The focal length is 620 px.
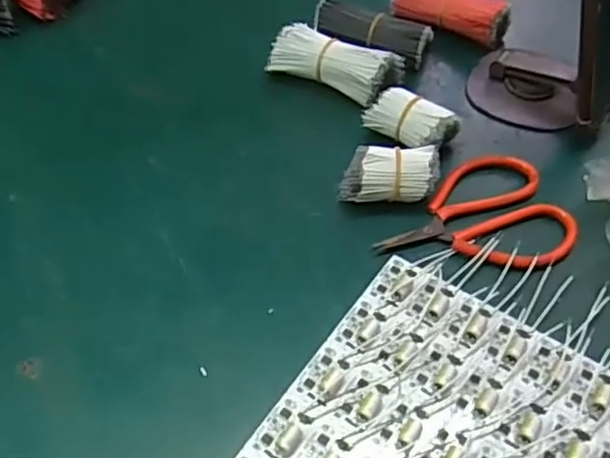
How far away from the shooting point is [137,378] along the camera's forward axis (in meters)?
0.319

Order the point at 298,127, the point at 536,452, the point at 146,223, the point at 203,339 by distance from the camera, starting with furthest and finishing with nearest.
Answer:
the point at 298,127 > the point at 146,223 > the point at 203,339 > the point at 536,452

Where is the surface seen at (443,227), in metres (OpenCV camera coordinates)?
(0.082, -0.001, 0.370)

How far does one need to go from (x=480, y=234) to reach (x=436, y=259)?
3.1 centimetres

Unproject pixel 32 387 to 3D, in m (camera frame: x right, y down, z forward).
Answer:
(-0.139, 0.081, 0.318)

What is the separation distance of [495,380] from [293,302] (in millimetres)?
113

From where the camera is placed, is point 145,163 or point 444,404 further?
point 145,163

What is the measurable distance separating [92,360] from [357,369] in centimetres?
13.8

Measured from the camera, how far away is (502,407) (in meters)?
0.305

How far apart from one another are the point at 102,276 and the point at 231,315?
8.1cm

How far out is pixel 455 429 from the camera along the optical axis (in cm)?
29.9

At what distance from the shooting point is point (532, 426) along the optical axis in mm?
294

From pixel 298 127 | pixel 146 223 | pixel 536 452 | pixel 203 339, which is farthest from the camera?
pixel 298 127

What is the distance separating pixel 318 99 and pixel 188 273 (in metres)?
0.165

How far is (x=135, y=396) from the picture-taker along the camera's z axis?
0.313 metres

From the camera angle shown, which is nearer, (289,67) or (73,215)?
(73,215)

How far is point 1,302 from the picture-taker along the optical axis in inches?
13.75

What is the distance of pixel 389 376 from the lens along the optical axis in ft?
1.033

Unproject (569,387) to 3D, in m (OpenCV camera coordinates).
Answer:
(0.131, 0.079, 0.309)

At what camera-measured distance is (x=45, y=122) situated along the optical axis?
44.5cm

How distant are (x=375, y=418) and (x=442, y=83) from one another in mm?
258

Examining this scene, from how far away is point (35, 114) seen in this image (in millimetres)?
452

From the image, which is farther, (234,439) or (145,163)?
(145,163)
